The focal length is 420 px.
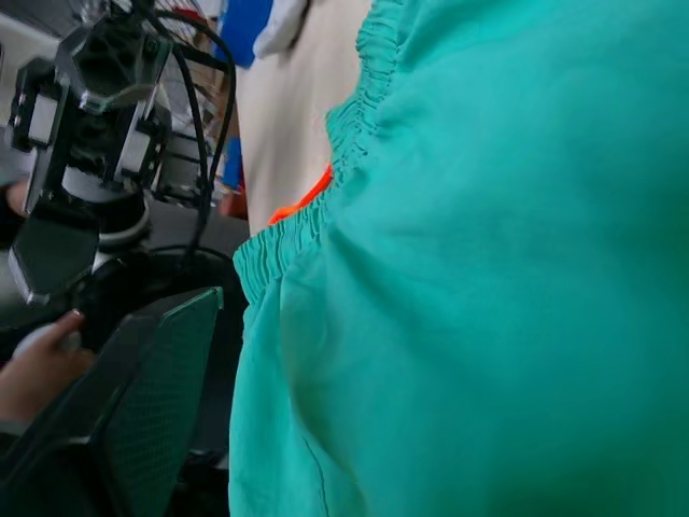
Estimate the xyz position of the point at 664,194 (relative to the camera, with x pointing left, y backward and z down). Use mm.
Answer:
(-64, -84, -12)

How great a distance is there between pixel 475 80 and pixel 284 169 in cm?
24.0

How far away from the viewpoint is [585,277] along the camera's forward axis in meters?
0.094

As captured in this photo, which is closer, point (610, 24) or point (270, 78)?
point (610, 24)

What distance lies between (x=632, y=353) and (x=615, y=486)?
2.7cm

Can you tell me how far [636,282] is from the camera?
0.285 ft

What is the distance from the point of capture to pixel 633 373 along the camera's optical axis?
85mm

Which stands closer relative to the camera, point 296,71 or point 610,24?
point 610,24

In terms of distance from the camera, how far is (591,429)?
8.8 cm

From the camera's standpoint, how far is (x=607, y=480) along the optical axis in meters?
0.086

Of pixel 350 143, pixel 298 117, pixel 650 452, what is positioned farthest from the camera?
pixel 298 117

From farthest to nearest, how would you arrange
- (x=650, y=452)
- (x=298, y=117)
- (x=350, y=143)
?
(x=298, y=117), (x=350, y=143), (x=650, y=452)

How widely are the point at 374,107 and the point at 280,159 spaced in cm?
21.2

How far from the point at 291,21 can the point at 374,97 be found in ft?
0.835

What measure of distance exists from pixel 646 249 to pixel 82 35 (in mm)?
215

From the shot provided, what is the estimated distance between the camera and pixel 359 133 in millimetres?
164

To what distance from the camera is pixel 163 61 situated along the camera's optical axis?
194 millimetres

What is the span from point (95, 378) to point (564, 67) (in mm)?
121

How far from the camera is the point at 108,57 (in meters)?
0.178

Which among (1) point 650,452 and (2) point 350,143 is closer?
(1) point 650,452

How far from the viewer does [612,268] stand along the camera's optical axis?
0.090m

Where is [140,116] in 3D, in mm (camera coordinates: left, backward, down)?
(105, -217, -71)

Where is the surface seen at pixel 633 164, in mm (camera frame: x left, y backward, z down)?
(-61, -89, -19)
